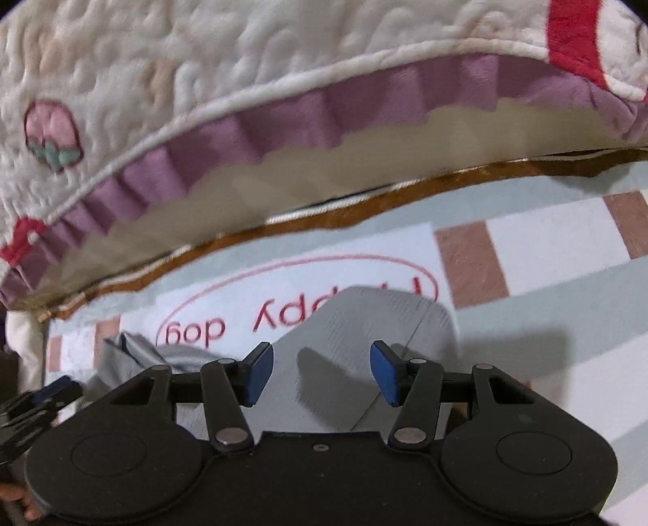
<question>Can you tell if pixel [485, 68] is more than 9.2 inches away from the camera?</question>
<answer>nope</answer>
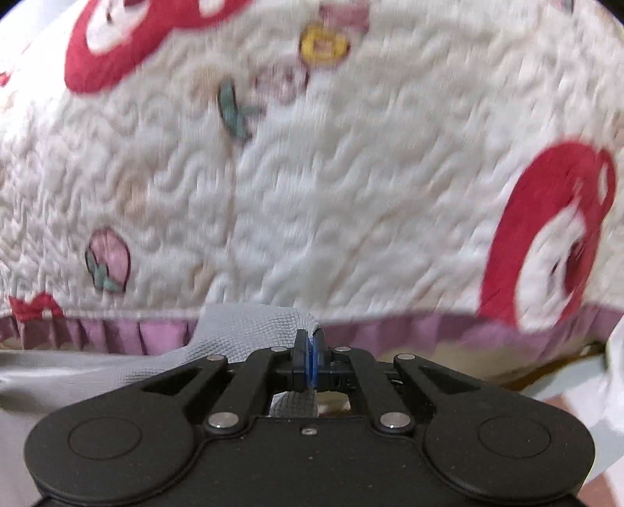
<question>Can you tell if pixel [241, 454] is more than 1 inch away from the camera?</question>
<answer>yep</answer>
